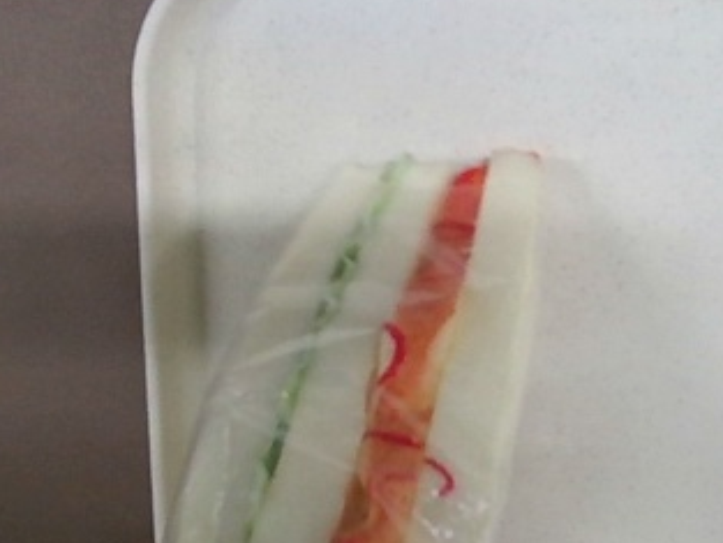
[INFO] the tray at (719, 234) depth from viewpoint: 20.0 centimeters
[INFO] the sandwich at (349, 514) camera depth: 12.4 centimeters
[INFO] nearer the camera, pixel (634, 266) or pixel (315, 296): pixel (315, 296)
[INFO] depth of pixel (601, 218): 20.5 centimeters
[INFO] proximity winner pixel (158, 105) vs pixel (467, 516): pixel (467, 516)
